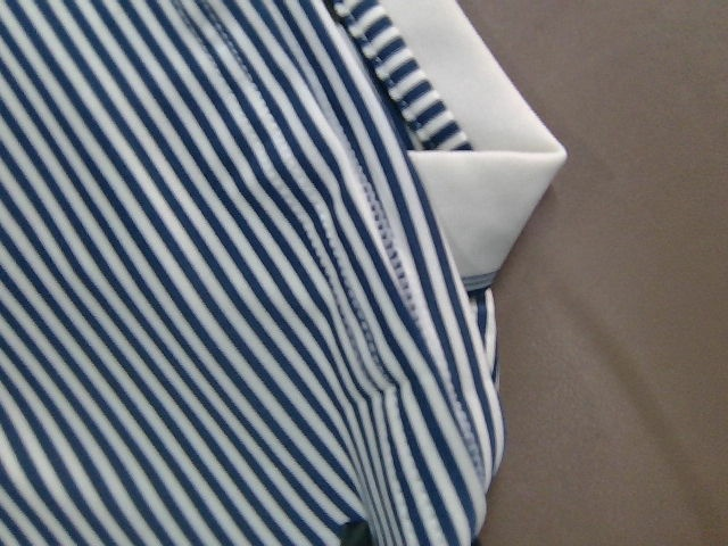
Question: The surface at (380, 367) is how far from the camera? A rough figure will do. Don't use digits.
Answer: sixteen centimetres

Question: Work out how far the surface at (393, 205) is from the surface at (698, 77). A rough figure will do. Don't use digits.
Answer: ten centimetres

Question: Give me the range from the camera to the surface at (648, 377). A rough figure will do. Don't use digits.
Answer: sixteen centimetres

